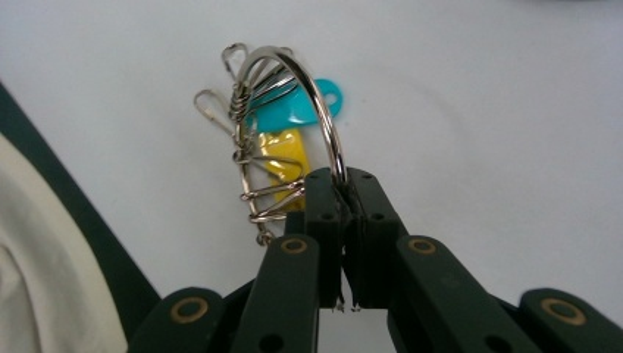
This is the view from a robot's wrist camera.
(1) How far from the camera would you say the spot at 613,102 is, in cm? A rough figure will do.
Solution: roughly 13 centimeters
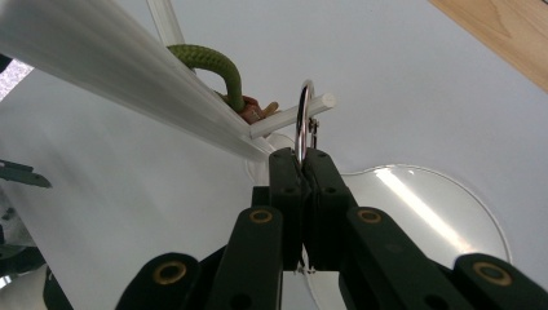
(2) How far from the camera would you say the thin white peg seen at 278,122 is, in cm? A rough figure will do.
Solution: roughly 12 centimeters
